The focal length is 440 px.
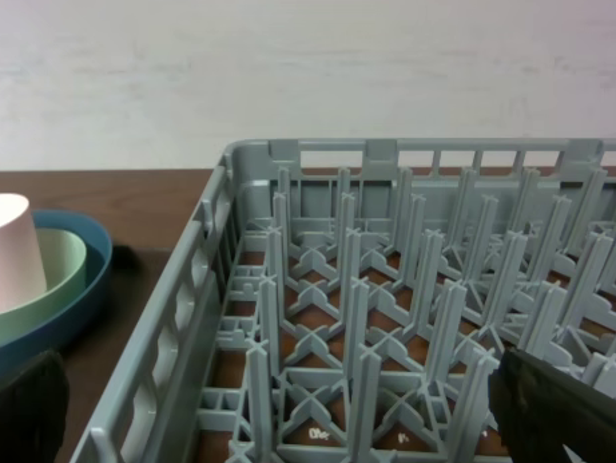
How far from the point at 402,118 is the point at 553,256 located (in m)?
0.272

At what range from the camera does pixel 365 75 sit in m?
0.541

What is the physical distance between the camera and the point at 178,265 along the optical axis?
0.803 feet

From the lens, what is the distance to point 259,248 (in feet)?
1.394

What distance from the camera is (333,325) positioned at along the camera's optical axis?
1.053ft

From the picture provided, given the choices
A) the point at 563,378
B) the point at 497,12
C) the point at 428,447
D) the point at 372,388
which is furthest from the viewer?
the point at 497,12

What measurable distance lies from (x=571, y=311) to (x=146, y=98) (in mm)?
521

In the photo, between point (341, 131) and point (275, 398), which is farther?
point (341, 131)

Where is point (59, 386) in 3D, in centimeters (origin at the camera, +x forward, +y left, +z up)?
(8.8, 5.3, -3.3)

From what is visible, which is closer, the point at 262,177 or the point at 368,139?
the point at 368,139

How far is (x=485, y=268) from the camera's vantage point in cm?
38.3

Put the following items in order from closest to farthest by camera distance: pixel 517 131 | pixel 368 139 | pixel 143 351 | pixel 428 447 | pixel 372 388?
pixel 143 351 < pixel 372 388 < pixel 428 447 < pixel 368 139 < pixel 517 131

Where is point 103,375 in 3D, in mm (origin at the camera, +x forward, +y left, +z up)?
(296, 145, -102)

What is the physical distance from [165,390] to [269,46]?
1.427 feet

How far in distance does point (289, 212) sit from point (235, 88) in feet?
0.744

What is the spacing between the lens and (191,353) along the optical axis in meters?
0.254

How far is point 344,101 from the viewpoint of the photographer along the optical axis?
1.828ft

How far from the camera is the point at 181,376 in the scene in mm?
235

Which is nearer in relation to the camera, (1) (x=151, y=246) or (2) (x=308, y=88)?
(1) (x=151, y=246)

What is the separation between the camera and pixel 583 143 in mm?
400

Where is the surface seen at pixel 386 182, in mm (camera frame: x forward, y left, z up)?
(419, -74, 46)

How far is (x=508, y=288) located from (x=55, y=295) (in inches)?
12.65
